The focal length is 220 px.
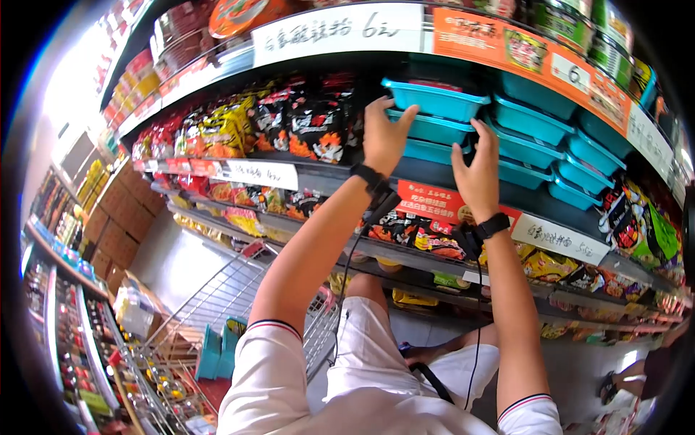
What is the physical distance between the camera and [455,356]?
598 millimetres

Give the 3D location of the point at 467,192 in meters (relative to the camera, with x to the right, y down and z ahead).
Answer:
(0.164, -0.065, 0.317)

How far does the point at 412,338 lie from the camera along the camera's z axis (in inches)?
43.41

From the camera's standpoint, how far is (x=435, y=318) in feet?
3.378

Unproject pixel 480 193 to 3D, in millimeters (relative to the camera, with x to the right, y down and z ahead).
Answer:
(180, -62, 303)

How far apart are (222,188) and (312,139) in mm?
624

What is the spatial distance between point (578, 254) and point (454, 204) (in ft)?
1.120

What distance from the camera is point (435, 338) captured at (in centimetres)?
106.2

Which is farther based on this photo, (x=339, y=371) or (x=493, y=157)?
(x=339, y=371)

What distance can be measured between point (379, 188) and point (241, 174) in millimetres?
439

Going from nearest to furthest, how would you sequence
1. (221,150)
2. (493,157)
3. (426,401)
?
(493,157), (426,401), (221,150)

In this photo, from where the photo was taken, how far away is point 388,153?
0.319 meters

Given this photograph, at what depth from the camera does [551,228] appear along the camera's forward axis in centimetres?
33.2

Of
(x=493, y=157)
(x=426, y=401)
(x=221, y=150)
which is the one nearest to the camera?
(x=493, y=157)

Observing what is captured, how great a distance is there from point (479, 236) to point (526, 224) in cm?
14.1

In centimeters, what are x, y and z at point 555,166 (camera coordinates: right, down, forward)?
(43.5, -15.2, 34.1)

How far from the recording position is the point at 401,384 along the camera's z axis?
0.480 metres

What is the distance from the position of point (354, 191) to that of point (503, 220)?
0.241 meters

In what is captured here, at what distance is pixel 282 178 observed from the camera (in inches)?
19.46

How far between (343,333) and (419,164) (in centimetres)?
50.5

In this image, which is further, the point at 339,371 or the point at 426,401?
the point at 339,371

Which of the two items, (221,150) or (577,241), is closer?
(577,241)

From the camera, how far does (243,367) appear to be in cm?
18.5
